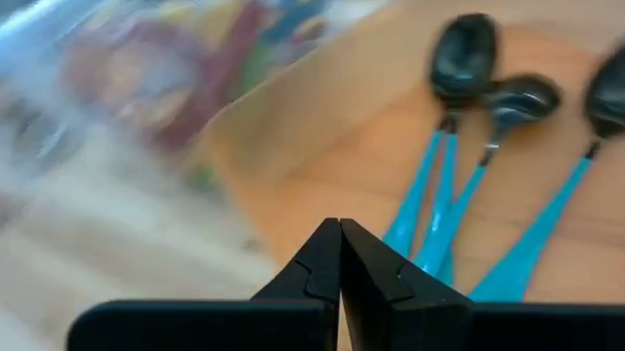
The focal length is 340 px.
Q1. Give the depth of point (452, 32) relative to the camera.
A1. roughly 22.1 cm

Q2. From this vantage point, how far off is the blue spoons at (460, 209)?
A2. roughly 18.5 cm

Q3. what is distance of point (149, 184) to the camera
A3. roughly 27.2 cm

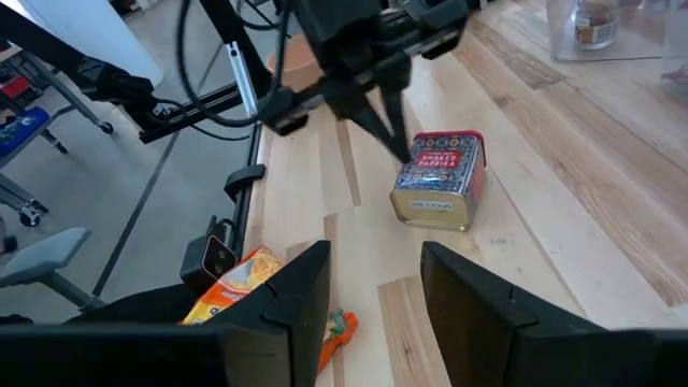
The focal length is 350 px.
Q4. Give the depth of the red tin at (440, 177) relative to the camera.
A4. roughly 29.7 cm

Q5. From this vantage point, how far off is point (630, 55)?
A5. roughly 38.0 cm

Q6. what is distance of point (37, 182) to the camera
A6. roughly 338.2 cm

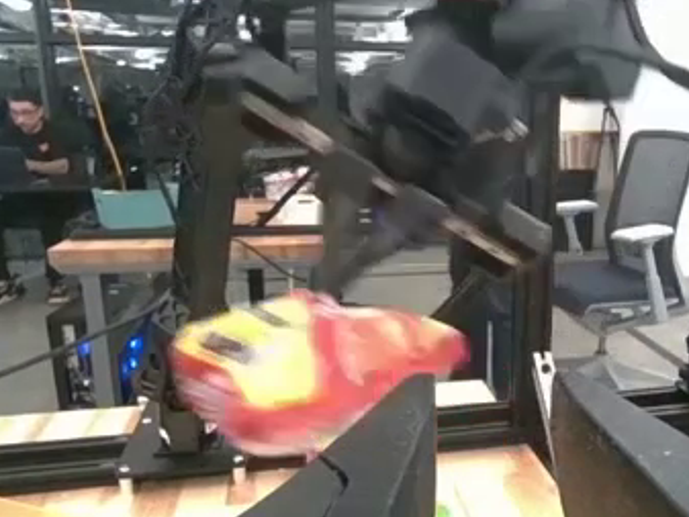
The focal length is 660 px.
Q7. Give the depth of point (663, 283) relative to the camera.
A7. roughly 245.6 cm

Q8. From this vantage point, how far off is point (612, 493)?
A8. roughly 7.4 cm

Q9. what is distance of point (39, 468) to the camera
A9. roughly 70.1 cm

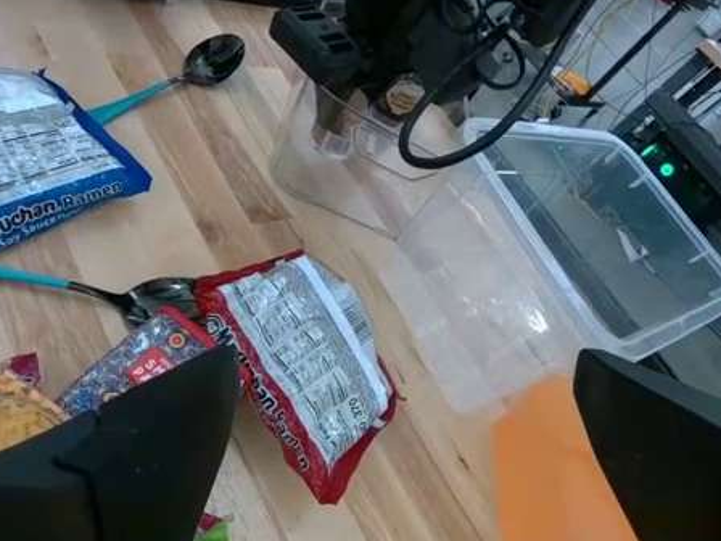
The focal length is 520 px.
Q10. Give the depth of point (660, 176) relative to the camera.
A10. roughly 268.8 cm

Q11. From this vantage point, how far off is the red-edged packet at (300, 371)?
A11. roughly 29.4 cm

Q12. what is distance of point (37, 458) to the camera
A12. roughly 6.1 cm

